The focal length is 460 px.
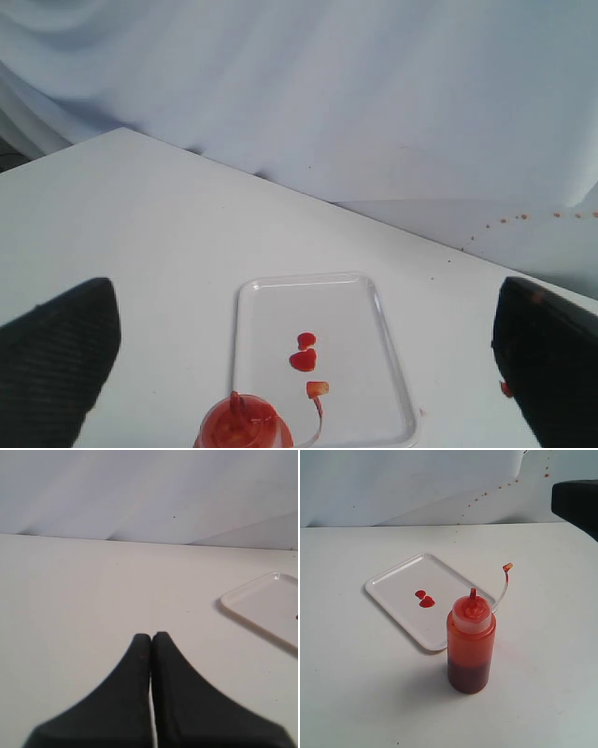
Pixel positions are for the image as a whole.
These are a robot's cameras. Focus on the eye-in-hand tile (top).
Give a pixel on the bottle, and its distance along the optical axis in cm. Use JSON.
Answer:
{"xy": [243, 425], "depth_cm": 29.8}

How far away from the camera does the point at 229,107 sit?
0.889 meters

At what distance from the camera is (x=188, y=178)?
933 millimetres

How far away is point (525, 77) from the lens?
0.537 m

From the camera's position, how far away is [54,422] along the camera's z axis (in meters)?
0.094

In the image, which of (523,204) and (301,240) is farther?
(301,240)

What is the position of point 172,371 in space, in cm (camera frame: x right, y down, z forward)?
(-14.7, 19.7, 54.5)

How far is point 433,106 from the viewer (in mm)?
640

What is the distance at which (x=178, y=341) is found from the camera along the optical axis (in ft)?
1.916

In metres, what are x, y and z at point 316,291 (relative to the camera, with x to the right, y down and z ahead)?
(0.025, 0.123, 0.654)

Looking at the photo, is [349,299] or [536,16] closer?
[536,16]

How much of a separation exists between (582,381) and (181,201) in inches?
32.37

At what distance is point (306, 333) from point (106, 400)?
9.43 inches

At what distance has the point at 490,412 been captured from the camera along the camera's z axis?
499 mm

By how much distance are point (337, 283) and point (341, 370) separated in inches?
5.84

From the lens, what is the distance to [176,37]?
0.878 metres

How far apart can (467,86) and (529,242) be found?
9.52 inches

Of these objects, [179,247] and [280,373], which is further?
[179,247]
